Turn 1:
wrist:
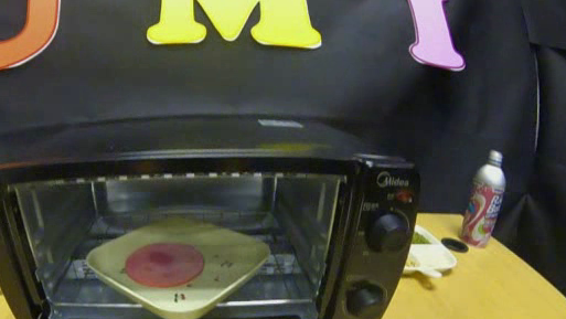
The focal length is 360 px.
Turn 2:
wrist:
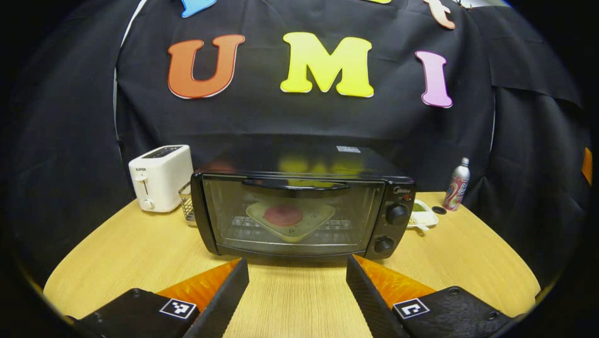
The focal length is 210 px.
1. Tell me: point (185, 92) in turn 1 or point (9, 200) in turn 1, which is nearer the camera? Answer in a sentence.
When point (185, 92) in turn 1 and point (9, 200) in turn 1 are compared by distance to the camera, the closer is point (9, 200) in turn 1.
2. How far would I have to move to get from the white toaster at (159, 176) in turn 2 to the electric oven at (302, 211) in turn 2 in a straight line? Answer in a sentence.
A straight line from the white toaster at (159, 176) in turn 2 to the electric oven at (302, 211) in turn 2 would be 36.1 cm long.
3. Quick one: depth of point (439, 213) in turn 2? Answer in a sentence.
The image puts point (439, 213) in turn 2 at a depth of 46.5 cm.
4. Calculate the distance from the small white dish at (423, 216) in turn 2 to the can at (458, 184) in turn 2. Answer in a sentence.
The small white dish at (423, 216) in turn 2 and the can at (458, 184) in turn 2 sit about 17.4 cm from each other.
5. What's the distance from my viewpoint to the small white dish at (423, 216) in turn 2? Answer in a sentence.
The small white dish at (423, 216) in turn 2 sits 42.8 cm from the camera.
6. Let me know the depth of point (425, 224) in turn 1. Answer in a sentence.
By my estimate, point (425, 224) in turn 1 is 60.8 cm from the camera.
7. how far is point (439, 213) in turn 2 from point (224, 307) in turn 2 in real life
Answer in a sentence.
The segment joining point (224, 307) in turn 2 and point (439, 213) in turn 2 has a length of 59.2 cm.
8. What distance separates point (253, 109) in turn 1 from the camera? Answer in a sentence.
The estimated depth of point (253, 109) in turn 1 from the camera is 66.2 cm.
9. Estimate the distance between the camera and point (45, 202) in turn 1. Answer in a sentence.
Relative to the camera, point (45, 202) in turn 1 sits at a depth of 24.8 cm.
